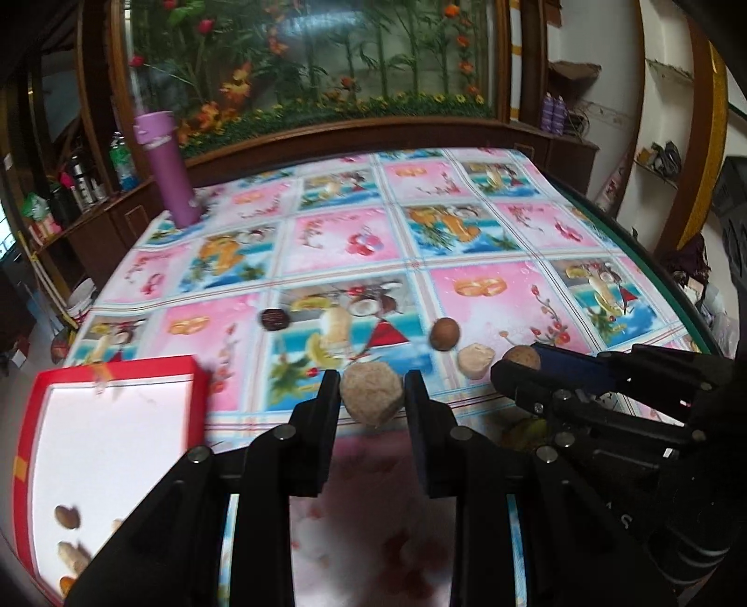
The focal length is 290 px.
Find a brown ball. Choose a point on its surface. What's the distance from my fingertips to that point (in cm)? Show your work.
Where the fingertips would meet: at (369, 382), depth ≈ 13.1 cm
Brown ball: at (444, 331), depth ≈ 19.6 cm
Forward = object depth − fingertip depth = 19.6 − 13.1 = 6.5 cm
Right of the fingertips ≈ 5.2 cm
Down from the fingertips ≈ -1.8 cm
Distance = √(forward² + right² + down²) = √(6.5² + 5.2² + (-1.8)²) = 8.5 cm
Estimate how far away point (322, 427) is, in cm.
8.2
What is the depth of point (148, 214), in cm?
104.6
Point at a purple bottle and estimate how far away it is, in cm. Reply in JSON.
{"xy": [154, 129], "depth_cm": 28.3}
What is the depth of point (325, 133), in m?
1.041
